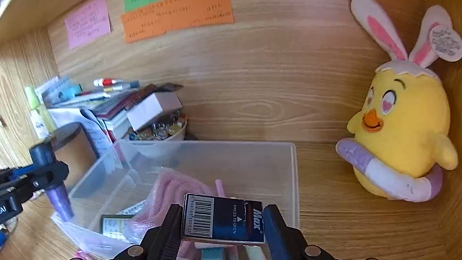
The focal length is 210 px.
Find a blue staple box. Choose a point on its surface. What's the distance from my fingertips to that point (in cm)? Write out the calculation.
Where the fingertips would meet: at (224, 217), depth ≈ 12.9 cm
Blue staple box: at (224, 219), depth ≈ 11.6 cm
Forward = object depth - fingertip depth = 11.6 - 12.9 = -1.3 cm
Right of the fingertips ≈ 0.0 cm
Down from the fingertips ≈ -0.3 cm
Straight-line distance = √(forward² + right² + down²) = √((-1.3)² + 0.0² + (-0.3)²) = 1.3 cm
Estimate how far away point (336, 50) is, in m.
0.258
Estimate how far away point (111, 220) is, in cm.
20.4
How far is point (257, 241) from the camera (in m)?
0.110
